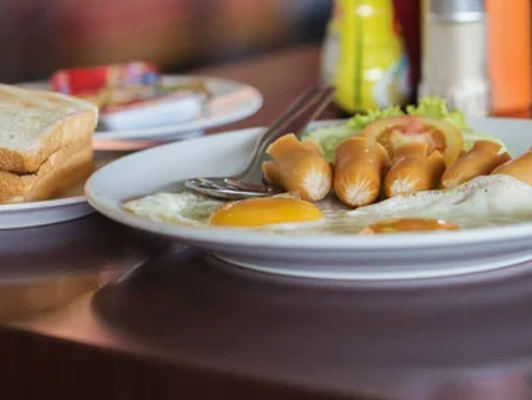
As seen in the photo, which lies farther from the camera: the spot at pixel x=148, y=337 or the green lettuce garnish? For the spot at pixel x=148, y=337 versus the green lettuce garnish, the deeper object is the green lettuce garnish.
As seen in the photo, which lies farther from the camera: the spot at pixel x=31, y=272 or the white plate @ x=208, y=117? For the spot at pixel x=31, y=272 versus the white plate @ x=208, y=117, the deeper object is the white plate @ x=208, y=117.
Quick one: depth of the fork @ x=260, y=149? The camera's distance to the fork @ x=260, y=149 comes out to 118.4 centimetres.
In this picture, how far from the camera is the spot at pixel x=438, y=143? The photo places the spot at pixel x=438, y=143 at a depth of 115.6 centimetres.
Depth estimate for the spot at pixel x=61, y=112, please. The distance from the camera to the spot at pixel x=61, y=112 is 117.9 centimetres.
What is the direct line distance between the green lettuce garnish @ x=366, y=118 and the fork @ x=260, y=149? The fork @ x=260, y=149 lies at a distance from the green lettuce garnish @ x=366, y=118 of about 7.2 centimetres.
